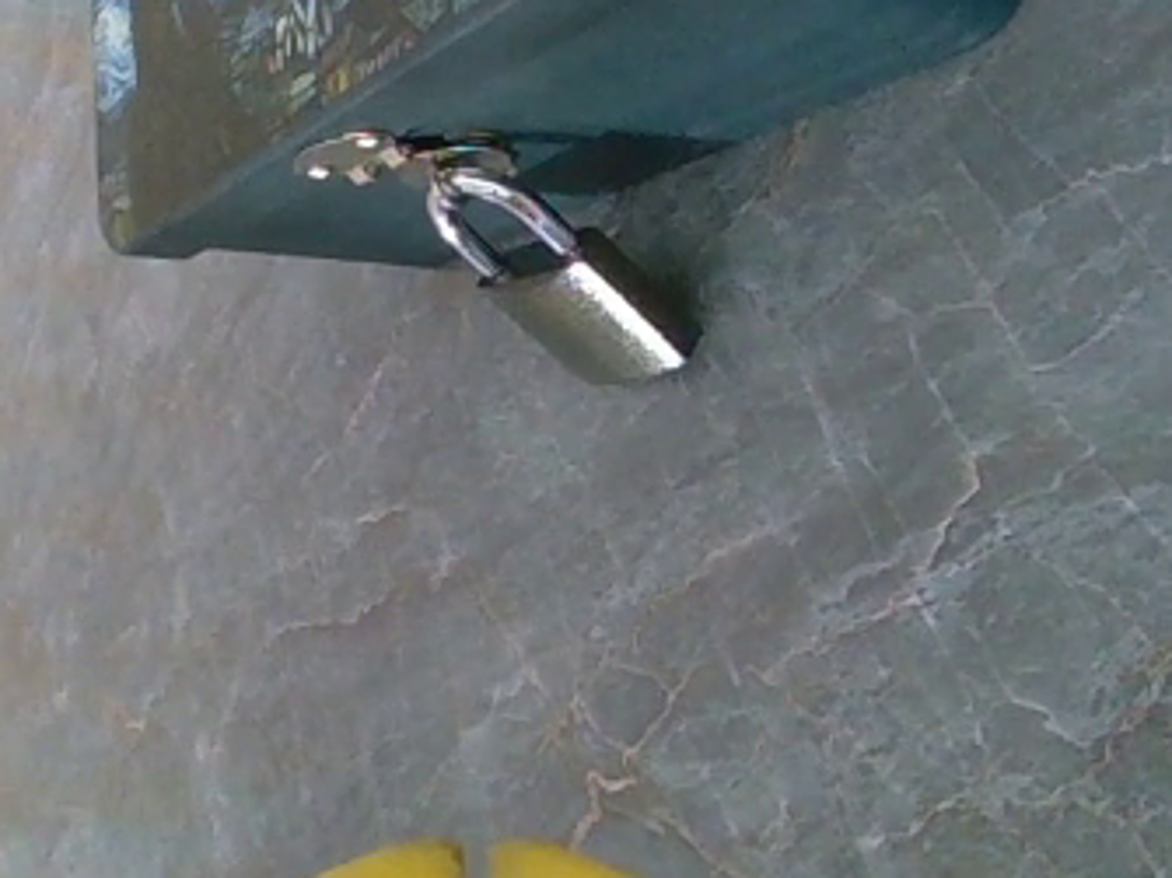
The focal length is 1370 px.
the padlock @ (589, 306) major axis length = 0.054 m
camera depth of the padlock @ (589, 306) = 0.234 m
